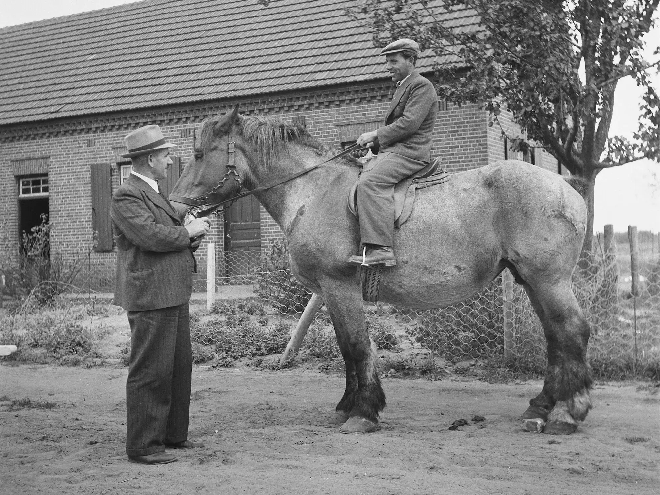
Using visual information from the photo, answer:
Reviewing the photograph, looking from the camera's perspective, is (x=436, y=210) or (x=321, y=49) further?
(x=321, y=49)

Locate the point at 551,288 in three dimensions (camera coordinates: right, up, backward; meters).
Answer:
(1.64, -0.30, -4.73)

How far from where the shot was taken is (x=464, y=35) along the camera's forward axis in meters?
9.02

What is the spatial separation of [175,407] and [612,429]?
10.7 ft

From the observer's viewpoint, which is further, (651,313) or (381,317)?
(381,317)

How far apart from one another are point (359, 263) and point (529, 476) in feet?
6.11

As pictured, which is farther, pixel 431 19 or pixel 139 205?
pixel 431 19

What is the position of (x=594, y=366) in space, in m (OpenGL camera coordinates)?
(2.76, -1.24, -6.70)

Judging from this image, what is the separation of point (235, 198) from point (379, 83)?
30.0ft

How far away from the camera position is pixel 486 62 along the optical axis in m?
8.76

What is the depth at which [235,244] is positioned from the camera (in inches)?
622

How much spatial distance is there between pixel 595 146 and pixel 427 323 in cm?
358

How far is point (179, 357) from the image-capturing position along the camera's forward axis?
4.52 m

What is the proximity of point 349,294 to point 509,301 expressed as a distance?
9.31ft

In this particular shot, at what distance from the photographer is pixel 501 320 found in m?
7.35

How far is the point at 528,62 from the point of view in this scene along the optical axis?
26.9 ft

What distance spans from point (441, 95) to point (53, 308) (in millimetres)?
7821

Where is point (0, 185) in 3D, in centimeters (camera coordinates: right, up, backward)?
(-946, 179, -1844)

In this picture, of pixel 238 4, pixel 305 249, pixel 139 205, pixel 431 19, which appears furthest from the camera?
pixel 238 4

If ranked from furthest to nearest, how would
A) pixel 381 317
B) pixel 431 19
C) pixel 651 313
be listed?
1. pixel 431 19
2. pixel 381 317
3. pixel 651 313

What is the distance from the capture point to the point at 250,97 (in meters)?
15.1

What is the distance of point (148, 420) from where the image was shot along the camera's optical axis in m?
4.24

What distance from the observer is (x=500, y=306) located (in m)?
7.37
